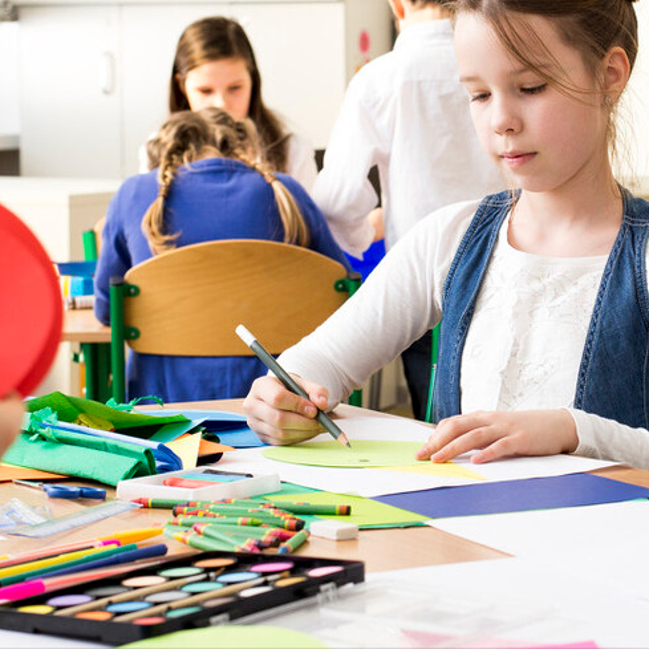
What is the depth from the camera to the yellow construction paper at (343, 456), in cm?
139.7
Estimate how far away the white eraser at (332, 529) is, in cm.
107.6
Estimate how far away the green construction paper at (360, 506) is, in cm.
114.9
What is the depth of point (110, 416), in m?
1.48
